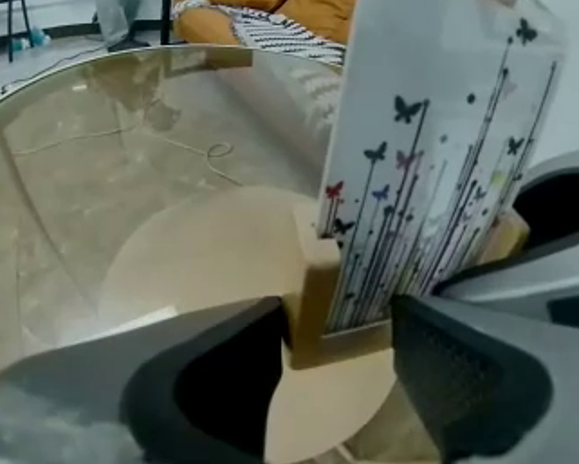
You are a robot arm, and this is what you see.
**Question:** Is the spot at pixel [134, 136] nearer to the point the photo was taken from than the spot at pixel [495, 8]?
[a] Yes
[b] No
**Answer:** [b]

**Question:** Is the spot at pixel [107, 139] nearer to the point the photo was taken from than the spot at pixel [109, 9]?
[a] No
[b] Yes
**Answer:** [b]

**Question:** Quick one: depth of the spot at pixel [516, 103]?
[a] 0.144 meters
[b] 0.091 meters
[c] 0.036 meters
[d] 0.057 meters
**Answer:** [d]

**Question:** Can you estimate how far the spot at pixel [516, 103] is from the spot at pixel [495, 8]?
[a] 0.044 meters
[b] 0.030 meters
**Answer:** [b]

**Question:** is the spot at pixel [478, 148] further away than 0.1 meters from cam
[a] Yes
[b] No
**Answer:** [b]

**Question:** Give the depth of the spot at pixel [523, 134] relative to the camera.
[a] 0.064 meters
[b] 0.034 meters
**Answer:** [a]

